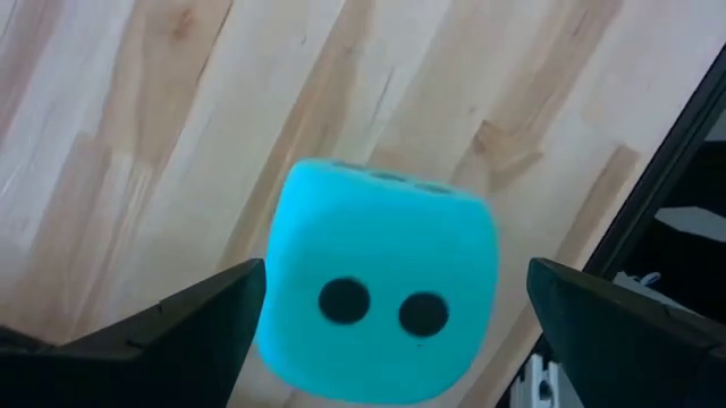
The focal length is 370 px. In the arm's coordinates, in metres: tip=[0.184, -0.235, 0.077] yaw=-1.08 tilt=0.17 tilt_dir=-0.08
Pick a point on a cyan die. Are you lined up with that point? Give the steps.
Cyan die: pixel (380, 300)
Where the gripper would land: (400, 271)
Error right in the image ~ -0.006 m
Error up in the image ~ -0.008 m
Image right, in the arm's axes = (cos(yaw), sin(yaw)) = (cos(-1.08), sin(-1.08)) = (0.471, -0.882)
Image up, in the arm's axes = (-sin(yaw), cos(yaw)) = (0.882, 0.471)
Move = error right * image right + error up * image up = -0.006 * (0.471, -0.882) + (-0.008) * (0.882, 0.471) = (-0.010, 0.002) m
New position = tip + move = (0.184, -0.235) + (-0.010, 0.002) = (0.174, -0.233) m
Length of the move = sqrt((-0.010)**2 + 0.002**2) = 0.010 m
Lined up (within 0.02 m)? 0.010 < 0.02, so yes
